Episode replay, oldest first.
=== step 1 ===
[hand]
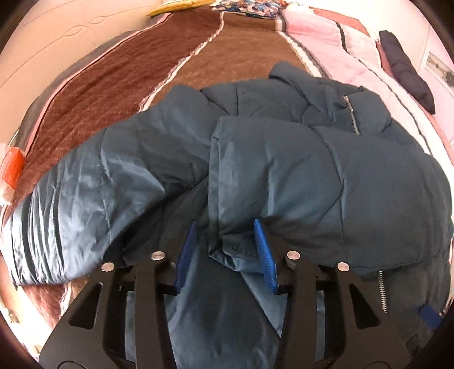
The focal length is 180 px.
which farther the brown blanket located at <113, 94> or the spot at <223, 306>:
The brown blanket located at <113, 94>.
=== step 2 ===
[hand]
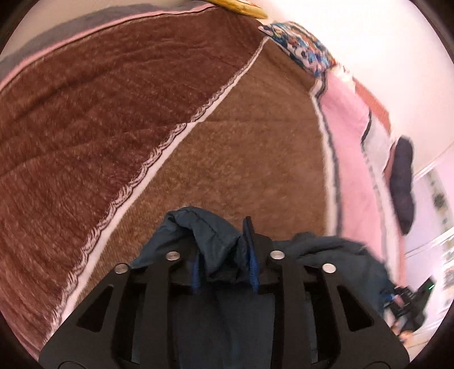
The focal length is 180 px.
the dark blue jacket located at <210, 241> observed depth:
12 centimeters.
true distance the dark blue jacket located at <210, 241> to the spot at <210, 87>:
28 centimeters.
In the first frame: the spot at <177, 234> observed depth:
12 centimeters.
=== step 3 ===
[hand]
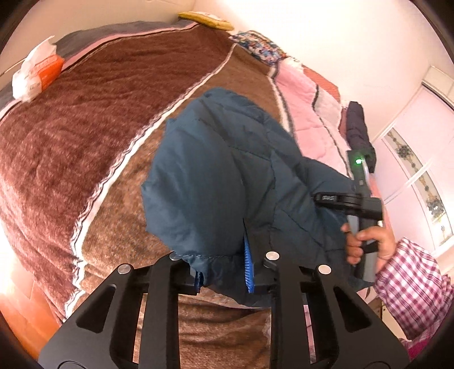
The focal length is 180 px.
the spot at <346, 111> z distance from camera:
121 centimeters.
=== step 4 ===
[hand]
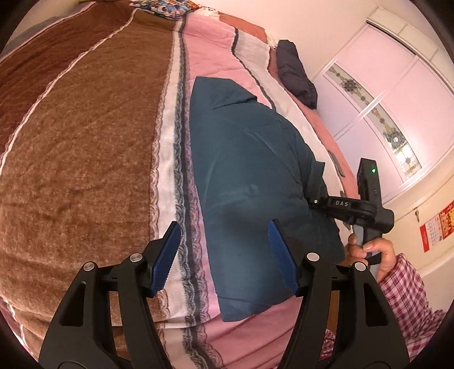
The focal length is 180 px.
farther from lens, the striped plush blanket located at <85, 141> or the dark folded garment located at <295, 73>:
The dark folded garment.
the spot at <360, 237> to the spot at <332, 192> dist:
40 centimeters.
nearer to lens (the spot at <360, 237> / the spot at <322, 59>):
The spot at <360, 237>.
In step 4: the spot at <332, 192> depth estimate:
54 centimeters.
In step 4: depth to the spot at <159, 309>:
16 centimeters.
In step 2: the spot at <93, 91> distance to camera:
17 centimeters.
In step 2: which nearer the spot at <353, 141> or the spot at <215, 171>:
The spot at <215, 171>.
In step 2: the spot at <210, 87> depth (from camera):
29 centimeters.
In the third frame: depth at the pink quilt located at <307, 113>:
83 centimeters.
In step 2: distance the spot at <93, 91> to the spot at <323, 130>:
58 centimeters.
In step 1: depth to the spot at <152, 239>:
12 centimeters.
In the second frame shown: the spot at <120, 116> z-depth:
18 centimeters.
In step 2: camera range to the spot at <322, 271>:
7 centimeters.
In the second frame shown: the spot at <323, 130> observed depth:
46 centimeters.
